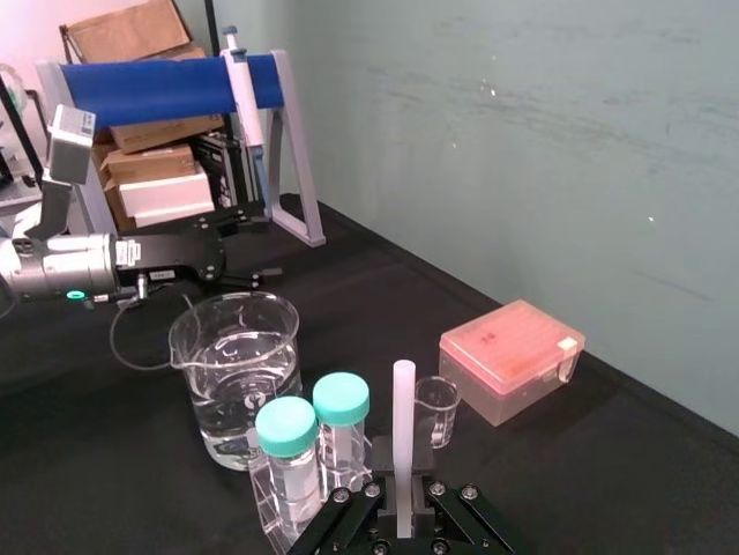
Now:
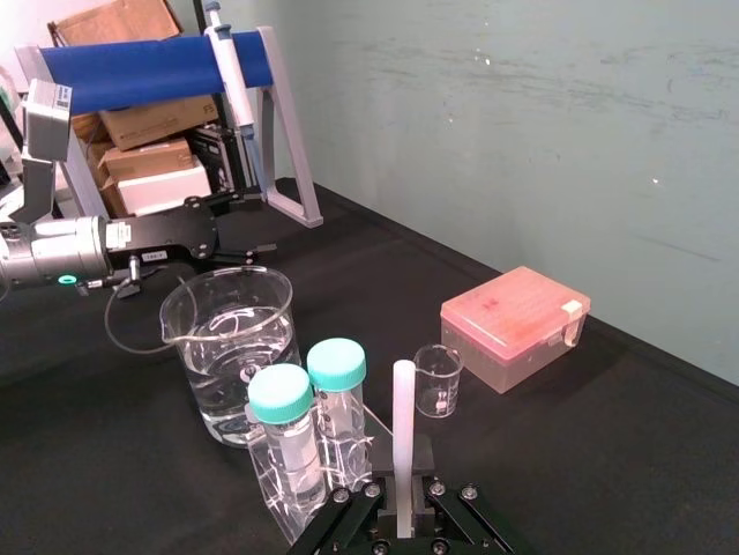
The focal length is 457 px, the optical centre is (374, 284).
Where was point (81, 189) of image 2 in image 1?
[91, 201]
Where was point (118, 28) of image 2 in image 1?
[129, 34]
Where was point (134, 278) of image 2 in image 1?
[142, 296]
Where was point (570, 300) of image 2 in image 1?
[566, 337]
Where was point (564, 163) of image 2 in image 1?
[563, 195]
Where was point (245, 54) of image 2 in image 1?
[258, 77]
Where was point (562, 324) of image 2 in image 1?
[557, 360]
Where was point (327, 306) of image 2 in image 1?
[327, 329]
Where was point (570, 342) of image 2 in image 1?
[564, 378]
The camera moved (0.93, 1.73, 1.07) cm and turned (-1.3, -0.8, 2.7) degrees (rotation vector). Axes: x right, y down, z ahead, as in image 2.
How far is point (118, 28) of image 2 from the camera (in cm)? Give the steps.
Same point in image 1: (129, 34)
Lens distortion: small
Corrected for the turn = (129, 34) rotated by (1.3, 0.8, -2.7) degrees = (122, 34)
Shift in y = 34 - 28 = 6 px, too small to triangulate
Depth ≈ 149.5 cm
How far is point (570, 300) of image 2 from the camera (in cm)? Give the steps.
Same point in image 1: (566, 337)
Lens distortion: small
Corrected for the turn = (566, 337) rotated by (1.3, 0.8, -2.7) degrees = (575, 318)
Shift in y = 318 - 300 = 18 px
Pixels from centre = 318 - 284 = 34 px
Depth = (focal length · move down - pixels from centre · move ahead) / shift = (457 · 1.73 - 34 · 1.07) / 18 = (790.61 - 36.38) / 18 = 754.23 / 18 = 41.9 cm
